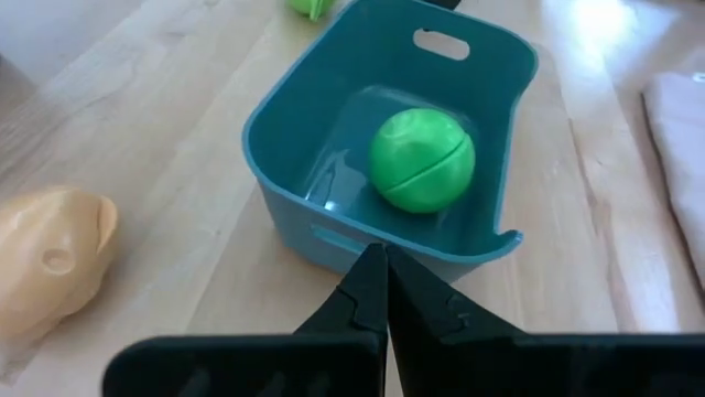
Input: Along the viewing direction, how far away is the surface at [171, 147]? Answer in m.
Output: Its depth is about 0.194 meters.
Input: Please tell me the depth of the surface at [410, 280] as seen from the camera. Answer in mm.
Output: 81 millimeters from the camera.
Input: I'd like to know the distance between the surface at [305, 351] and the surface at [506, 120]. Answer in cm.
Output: It comes to 18.2 centimeters.
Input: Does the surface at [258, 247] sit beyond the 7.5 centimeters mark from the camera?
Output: Yes
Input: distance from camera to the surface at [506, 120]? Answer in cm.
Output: About 18.6 centimeters.
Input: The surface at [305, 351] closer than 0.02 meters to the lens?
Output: No
